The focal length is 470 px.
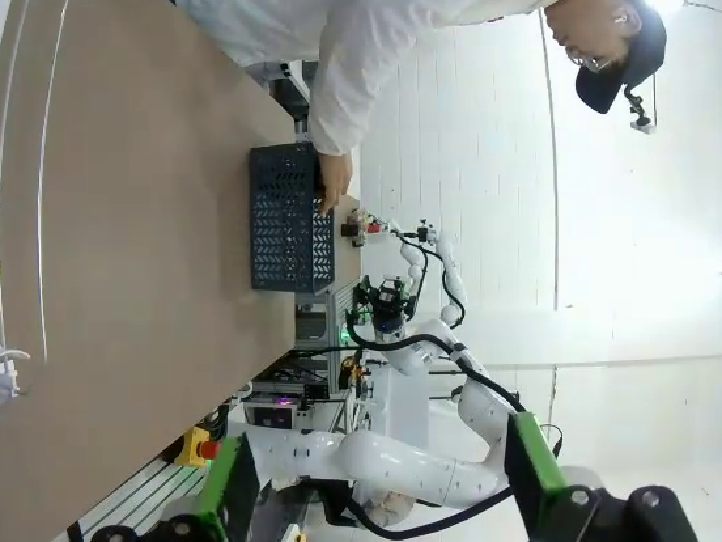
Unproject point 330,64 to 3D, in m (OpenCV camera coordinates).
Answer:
(-0.046, -0.309, 0.663)

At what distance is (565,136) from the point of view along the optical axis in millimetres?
4108

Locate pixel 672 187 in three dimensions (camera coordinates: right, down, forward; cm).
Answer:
(303.3, -86.2, 388.6)

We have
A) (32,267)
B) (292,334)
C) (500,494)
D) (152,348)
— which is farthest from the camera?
(292,334)

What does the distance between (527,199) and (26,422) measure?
432.2 cm

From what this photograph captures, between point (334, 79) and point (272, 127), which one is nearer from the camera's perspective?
point (334, 79)

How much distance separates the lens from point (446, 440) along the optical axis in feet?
13.364

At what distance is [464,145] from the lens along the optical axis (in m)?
4.250

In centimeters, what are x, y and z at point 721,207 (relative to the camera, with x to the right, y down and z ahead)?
(361.9, -70.9, 377.5)

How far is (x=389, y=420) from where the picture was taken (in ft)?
9.630

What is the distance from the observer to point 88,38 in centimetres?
39.0

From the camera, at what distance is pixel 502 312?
13.617 feet

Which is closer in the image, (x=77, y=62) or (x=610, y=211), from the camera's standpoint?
(x=77, y=62)

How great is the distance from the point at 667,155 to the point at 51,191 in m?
4.942

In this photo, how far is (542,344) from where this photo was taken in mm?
4075

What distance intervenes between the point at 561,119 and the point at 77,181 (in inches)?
178.21

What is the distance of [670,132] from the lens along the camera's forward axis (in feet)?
12.713

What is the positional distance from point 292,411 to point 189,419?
2.420m

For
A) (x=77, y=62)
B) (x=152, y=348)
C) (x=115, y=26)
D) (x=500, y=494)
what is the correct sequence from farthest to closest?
(x=500, y=494) > (x=152, y=348) > (x=115, y=26) > (x=77, y=62)

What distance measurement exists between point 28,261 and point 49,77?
16.8 cm

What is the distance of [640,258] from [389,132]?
267.3cm

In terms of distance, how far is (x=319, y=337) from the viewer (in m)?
3.039

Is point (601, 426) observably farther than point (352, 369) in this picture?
Yes
